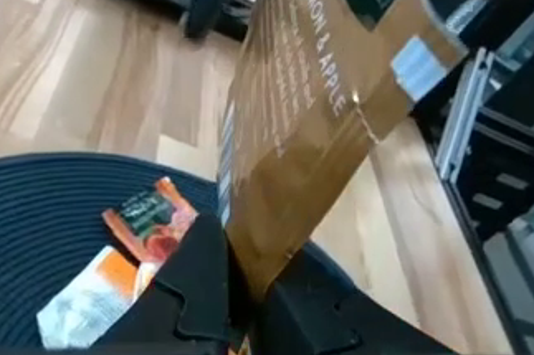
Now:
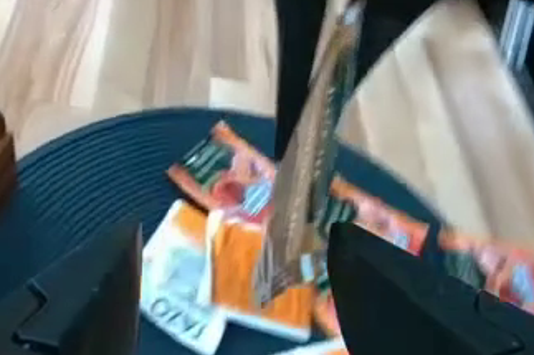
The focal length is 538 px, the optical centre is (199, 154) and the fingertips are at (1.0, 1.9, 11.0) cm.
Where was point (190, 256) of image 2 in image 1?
[114, 307]
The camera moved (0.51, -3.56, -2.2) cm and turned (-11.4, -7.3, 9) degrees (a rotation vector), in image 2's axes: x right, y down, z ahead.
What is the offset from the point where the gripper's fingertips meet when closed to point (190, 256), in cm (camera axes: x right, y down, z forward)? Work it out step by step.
Match in image 1: (114, 307)
Lens distortion: small
With the camera's turn undone = (114, 307) rotated by (11.4, 7.3, -9) degrees = (201, 201)
Shift in y = 201 - 256 = -55 px
Pixels from centre = 201 - 154 = 47 px
Depth = (focal length × move down - pixels from centre × move ahead) / shift = (538 × (-3.56) - 47 × (-2.2)) / (-55) = (-1915.28 - (-103.4)) / (-55) = -1811.88 / (-55) = 32.9 cm
Right of the camera = (x - centre x) × depth / focal length = (190 - 199) × 32.9 / 538 = -0.6 cm
Down from the camera = (y - centre y) × depth / focal length = (256 - 154) × 32.9 / 538 = 6.2 cm
From the fingertips = (right, down, depth) - fingertips = (-0.6, 6.2, 32.9) - (1.0, 1.9, 11.0) = (-1.6, 4.3, 21.9) cm
Between the fingers? no
